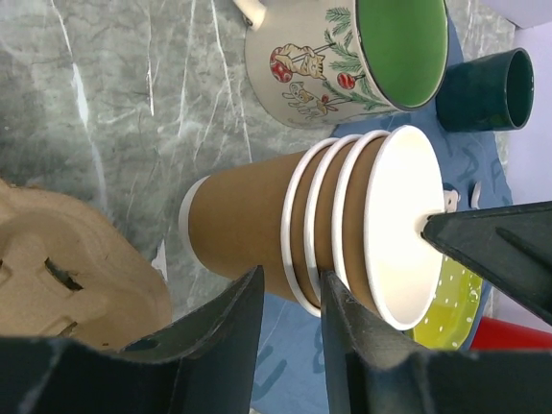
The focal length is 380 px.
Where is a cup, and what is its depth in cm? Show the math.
Location: (485, 95)
Edges: (483, 58), (486, 130)
Size in pixels = √((486 − 483)² + (130 − 58)²) = 72 px
True size ≈ 8.0 cm
Depth = focal length × true size ÷ size in pixels = 380 × 8.0 ÷ 72 = 42.2 cm
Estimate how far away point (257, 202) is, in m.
0.176
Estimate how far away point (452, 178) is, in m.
0.494
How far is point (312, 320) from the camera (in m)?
0.340
